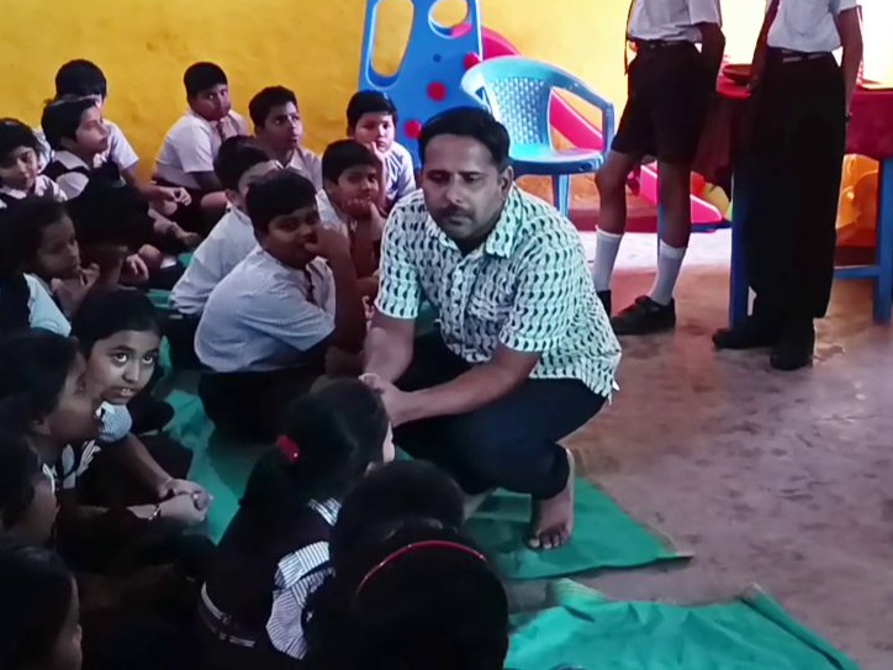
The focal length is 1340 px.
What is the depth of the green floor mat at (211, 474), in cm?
303.3
